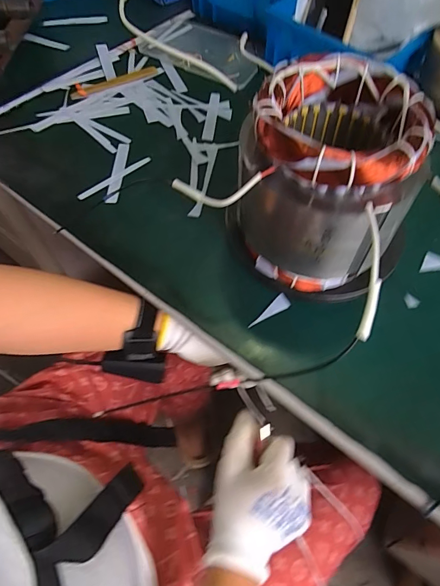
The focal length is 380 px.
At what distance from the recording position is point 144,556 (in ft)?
1.234

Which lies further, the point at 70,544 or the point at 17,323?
the point at 17,323

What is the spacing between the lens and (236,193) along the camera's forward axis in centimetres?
28.1

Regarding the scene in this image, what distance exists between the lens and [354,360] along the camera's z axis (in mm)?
354

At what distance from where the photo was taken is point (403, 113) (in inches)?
10.68

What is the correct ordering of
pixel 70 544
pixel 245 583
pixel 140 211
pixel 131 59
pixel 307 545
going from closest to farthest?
1. pixel 70 544
2. pixel 245 583
3. pixel 140 211
4. pixel 307 545
5. pixel 131 59

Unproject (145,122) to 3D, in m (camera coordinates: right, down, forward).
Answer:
(-0.100, -0.234, 0.514)

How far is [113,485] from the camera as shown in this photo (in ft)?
1.264

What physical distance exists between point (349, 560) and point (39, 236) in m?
0.971

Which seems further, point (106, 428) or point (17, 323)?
point (106, 428)

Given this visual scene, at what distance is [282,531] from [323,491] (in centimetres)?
19.7

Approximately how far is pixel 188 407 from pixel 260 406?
404 mm

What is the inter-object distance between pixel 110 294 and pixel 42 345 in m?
0.075

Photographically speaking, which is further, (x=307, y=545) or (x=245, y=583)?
(x=307, y=545)

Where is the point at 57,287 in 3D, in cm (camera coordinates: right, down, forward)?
(-14.8, -0.7, 36.7)

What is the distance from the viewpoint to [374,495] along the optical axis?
0.559 meters

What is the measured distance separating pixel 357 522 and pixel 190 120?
1.952ft

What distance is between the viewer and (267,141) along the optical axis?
0.875 feet

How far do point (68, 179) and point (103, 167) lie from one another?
0.043 m

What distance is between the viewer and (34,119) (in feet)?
1.660

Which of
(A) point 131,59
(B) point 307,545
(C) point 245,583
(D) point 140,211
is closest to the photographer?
(C) point 245,583

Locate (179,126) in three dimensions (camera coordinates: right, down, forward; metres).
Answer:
(-0.054, -0.228, 0.510)

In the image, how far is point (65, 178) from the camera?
46.3cm
